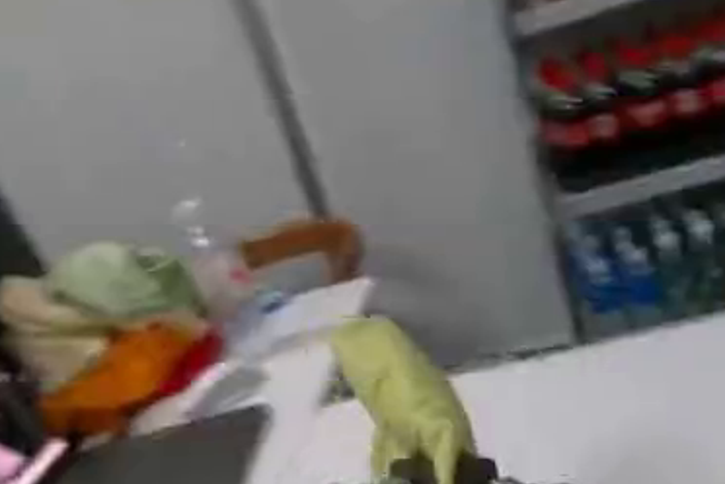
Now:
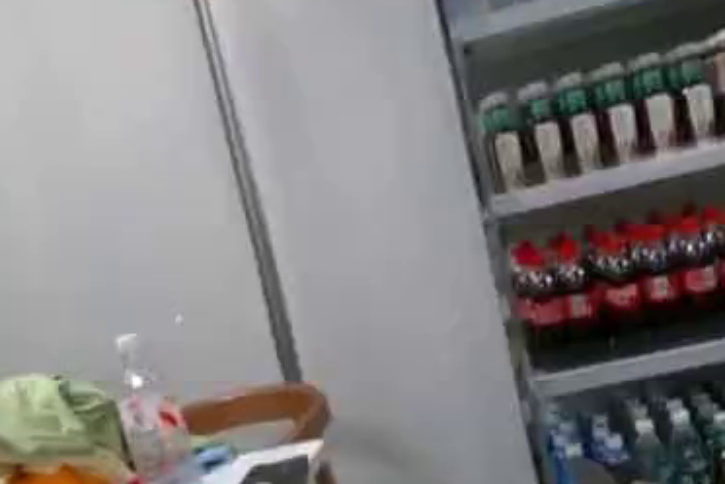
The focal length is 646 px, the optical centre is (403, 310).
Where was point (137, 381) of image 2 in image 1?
[200, 243]
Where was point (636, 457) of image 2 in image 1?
[658, 270]
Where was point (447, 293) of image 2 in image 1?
[467, 115]
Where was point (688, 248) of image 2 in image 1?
[718, 55]
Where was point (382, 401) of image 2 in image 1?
[410, 227]
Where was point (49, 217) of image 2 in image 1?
[53, 66]
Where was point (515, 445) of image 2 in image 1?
[541, 266]
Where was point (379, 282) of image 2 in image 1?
[397, 108]
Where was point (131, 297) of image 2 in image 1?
[151, 144]
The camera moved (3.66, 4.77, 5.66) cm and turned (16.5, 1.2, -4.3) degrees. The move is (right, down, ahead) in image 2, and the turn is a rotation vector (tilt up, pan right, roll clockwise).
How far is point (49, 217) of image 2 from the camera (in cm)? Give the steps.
Same point in image 1: (53, 66)
Lens distortion: small
With the camera's turn undone = (53, 66) rotated by (-16.5, -1.2, 4.3) degrees = (71, 237)
Disparity in x = 71 - 49 = 22 px
Pixels from centre = 71 - 403 = -332 px
Depth = (focal length · move right - pixels from centre · move ahead) / disparity = (646 · 3.66 - (-332) · 5.66) / 22 = (2364.36 - (-1879.12)) / 22 = 4243.48 / 22 = 192.9 cm
